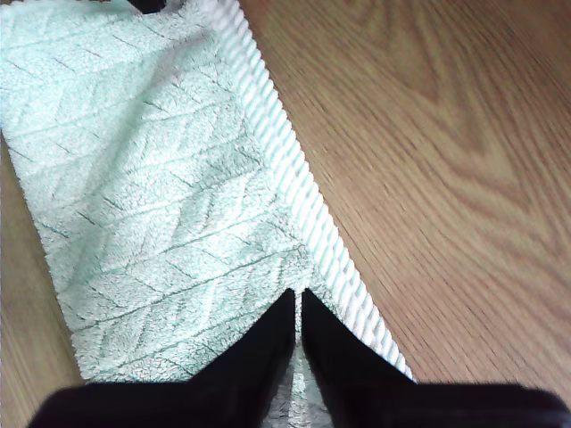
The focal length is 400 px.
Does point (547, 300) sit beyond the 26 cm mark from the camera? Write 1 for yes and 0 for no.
0
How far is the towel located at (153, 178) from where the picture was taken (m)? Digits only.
0.204
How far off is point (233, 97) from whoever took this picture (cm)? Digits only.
20.9
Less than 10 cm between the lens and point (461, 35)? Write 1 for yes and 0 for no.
0
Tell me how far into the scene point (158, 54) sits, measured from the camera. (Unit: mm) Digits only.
217
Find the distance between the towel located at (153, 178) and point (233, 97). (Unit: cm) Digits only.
5.8
